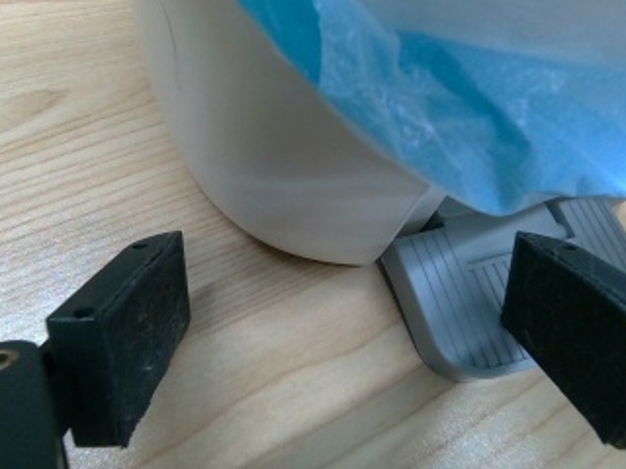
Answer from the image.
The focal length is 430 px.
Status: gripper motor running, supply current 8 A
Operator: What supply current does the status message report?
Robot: 8 A
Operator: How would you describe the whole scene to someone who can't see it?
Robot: A white, rounded container with translucent blue plastic hanging over its side stands on a light wood-grain surface. A grey ribbed pedal sticks out from its base. Two black gripper fingers reach in from the left and right edges of the view.
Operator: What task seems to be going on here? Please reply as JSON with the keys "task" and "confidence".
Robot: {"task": "moving a gripper close to a white pedal bin, perhaps to press its pedal", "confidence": "low"}
Operator: what depth is the point at x=572, y=352 at
(Unit: centimeters)
Robot: 7.4 cm.
Operator: How far is the point at x=4, y=276 from me, looking through this camera in centimeters?
Robot: 10.2 cm.
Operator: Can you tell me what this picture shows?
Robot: It shows a close-up of a white bin with a blue plastic liner and a grey ribbed pedal, standing on a wood-grain surface between two black gripper fingers.
Operator: Which is the far one, the grey ribbed pedal located at x=476, y=303 or the bin located at x=280, y=157?
Robot: The grey ribbed pedal.
Operator: Calculate the distance from the point at x=470, y=243 to the bin located at x=280, y=157. (Unit: centimeters)
Robot: 6.7 cm.
